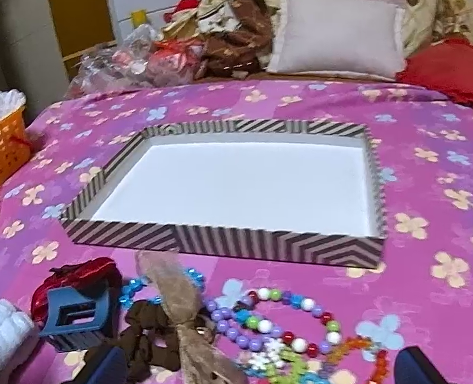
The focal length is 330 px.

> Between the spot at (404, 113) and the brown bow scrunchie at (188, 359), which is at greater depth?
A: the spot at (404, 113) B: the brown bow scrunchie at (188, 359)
A: the spot at (404, 113)
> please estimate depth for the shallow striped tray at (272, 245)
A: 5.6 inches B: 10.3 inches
B: 10.3 inches
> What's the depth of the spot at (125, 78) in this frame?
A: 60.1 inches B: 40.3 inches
B: 40.3 inches
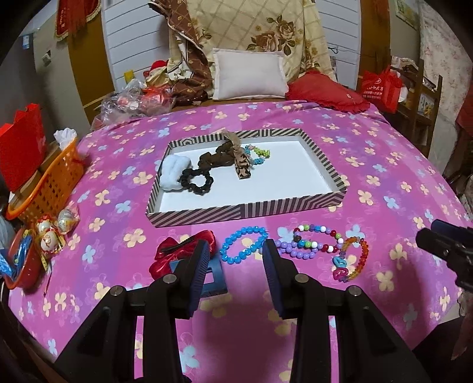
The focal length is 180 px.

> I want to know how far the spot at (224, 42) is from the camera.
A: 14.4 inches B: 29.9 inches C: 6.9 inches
B: 29.9 inches
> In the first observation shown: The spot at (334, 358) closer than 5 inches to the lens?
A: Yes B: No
B: No
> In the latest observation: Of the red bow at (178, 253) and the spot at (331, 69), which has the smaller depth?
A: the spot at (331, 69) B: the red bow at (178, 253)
B: the red bow at (178, 253)
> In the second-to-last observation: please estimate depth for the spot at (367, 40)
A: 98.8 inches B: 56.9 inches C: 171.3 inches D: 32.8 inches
D: 32.8 inches
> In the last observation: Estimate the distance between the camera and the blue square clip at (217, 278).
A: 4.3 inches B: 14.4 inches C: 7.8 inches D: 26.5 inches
C: 7.8 inches
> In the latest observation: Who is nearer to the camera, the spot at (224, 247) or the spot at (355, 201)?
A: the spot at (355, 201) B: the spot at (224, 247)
B: the spot at (224, 247)
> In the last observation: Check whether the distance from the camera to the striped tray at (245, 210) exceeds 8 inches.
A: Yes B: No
A: Yes
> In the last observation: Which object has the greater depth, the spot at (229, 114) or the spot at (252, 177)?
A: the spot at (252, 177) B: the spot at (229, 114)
B: the spot at (229, 114)
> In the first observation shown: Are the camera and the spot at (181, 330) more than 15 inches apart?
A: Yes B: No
B: No
